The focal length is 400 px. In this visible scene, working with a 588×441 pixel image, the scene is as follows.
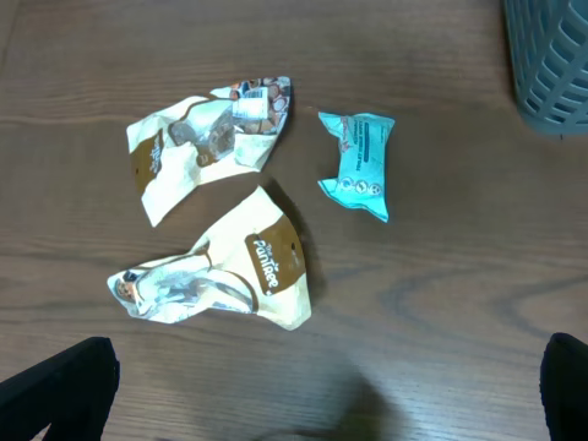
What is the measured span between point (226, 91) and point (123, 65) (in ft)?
0.59

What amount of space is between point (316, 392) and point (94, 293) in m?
0.29

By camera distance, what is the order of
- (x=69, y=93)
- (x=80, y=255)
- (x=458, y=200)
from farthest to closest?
(x=69, y=93)
(x=80, y=255)
(x=458, y=200)

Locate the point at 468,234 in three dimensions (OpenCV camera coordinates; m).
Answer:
(0.183, 0.015, 0.410)

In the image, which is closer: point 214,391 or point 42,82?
point 214,391

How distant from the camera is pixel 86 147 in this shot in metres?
0.54

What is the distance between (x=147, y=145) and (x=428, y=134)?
0.34 meters

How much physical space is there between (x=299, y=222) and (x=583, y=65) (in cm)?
29.1

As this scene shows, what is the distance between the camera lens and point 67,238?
1.688 feet

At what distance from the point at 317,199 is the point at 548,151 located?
0.25m

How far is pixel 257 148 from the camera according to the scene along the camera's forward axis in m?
0.44

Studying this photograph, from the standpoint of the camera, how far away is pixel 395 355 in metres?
0.40

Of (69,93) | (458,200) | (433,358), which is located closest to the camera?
(433,358)

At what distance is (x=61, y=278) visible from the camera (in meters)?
0.50

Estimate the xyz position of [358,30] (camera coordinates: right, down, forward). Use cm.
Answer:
(8.1, -24.1, 49.9)

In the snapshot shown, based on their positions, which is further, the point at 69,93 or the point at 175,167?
the point at 69,93

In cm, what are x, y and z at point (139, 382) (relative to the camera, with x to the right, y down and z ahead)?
(-17.4, 18.2, 44.8)

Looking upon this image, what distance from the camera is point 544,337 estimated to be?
373mm

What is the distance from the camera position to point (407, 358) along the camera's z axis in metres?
0.40

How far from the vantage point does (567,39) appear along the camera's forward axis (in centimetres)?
26.8

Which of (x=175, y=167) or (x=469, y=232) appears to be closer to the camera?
(x=469, y=232)

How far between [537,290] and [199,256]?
35.1 centimetres

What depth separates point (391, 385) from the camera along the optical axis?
1.285 ft
